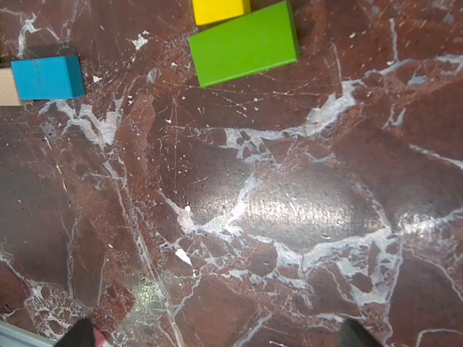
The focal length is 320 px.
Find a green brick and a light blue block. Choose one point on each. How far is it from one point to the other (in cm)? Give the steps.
Green brick: at (248, 46), depth ~ 17.7 cm
Light blue block: at (48, 78), depth ~ 24.4 cm
Gap across the image ~ 14.7 cm
Depth gap = 24.4 - 17.7 = 6.7 cm
Distance = sqrt(gap across the image**2 + depth gap**2) = sqrt(14.7**2 + 6.7**2) = 16.2 cm
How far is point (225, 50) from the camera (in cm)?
18.3
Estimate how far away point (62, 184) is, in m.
0.298
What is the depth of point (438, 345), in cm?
20.1
